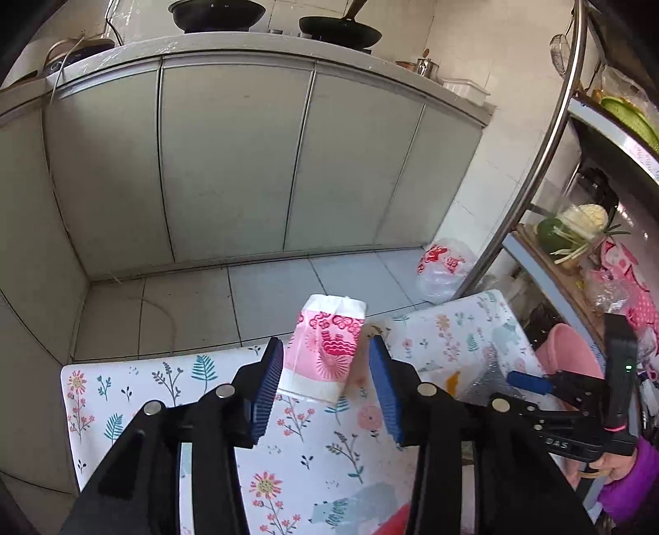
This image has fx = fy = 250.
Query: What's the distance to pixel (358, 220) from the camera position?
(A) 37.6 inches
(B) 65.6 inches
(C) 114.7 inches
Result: A
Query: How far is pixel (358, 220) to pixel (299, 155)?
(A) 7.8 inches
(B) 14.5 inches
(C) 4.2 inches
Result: B
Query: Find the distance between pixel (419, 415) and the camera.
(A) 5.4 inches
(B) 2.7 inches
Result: B
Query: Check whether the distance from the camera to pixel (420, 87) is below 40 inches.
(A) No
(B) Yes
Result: B
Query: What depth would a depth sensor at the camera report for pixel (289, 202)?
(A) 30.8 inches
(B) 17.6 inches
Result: A
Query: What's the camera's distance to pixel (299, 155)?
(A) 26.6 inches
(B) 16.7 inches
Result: A
